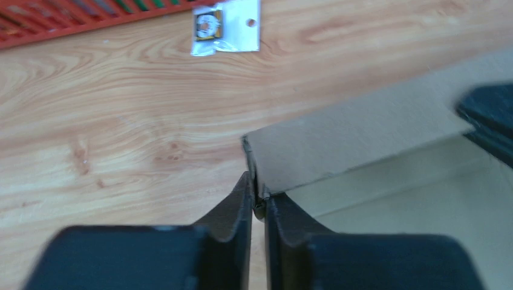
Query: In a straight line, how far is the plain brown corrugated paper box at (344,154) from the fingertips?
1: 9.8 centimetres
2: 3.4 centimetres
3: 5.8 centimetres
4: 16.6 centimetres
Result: 3
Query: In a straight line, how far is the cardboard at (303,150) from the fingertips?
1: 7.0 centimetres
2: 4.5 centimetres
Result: 2
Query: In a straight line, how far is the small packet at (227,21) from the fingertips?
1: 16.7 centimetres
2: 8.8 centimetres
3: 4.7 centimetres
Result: 1
